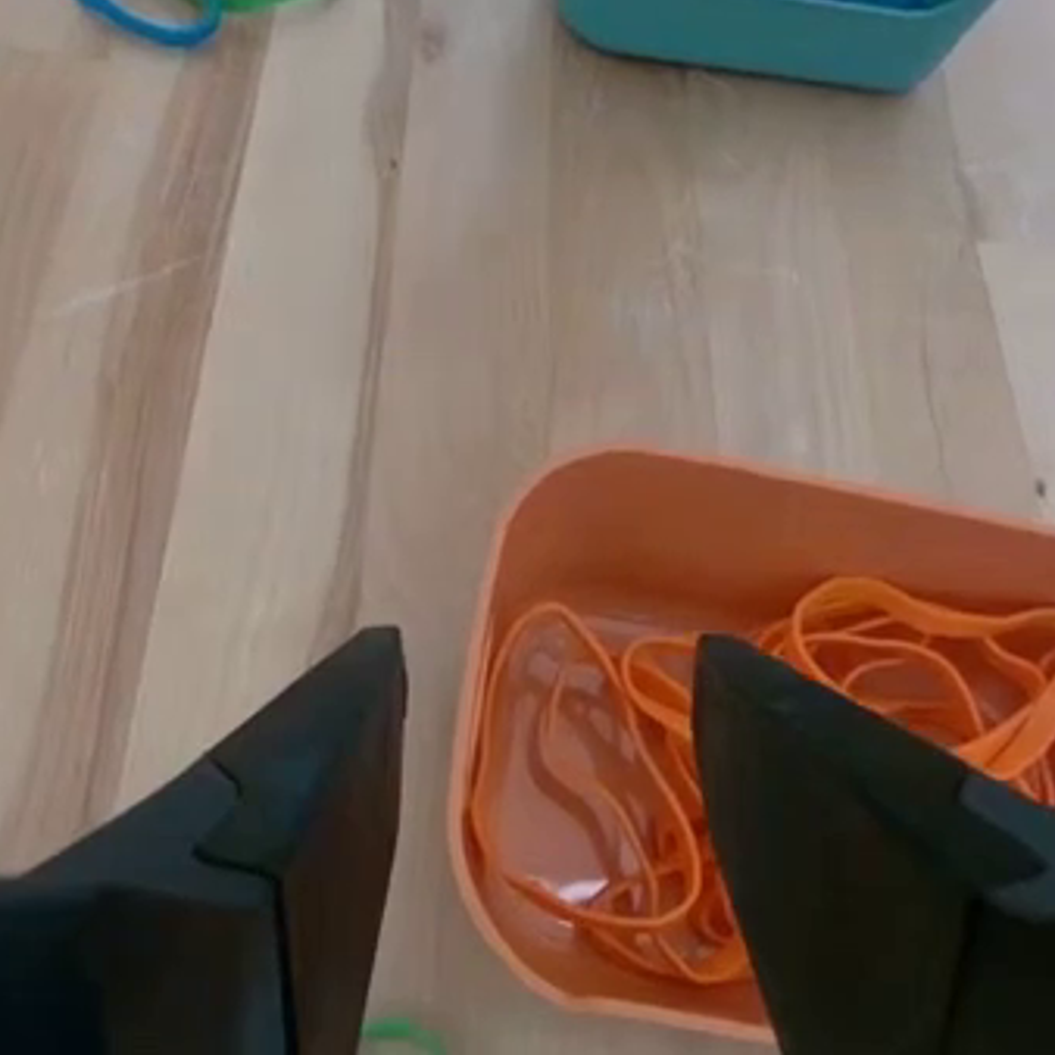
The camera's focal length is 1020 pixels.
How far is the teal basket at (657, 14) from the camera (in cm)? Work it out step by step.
Physical span ≈ 13.3 cm
Edge pixels: (563, 12), (981, 12)
Span in pixels = 981 − 563 = 418 px
Distance = focal length × physical span / span in pixels = 1020 × 13.3 / 418 = 32.5 cm
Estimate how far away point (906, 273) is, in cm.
31.5
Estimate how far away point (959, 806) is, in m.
0.068
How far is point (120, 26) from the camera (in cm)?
31.9
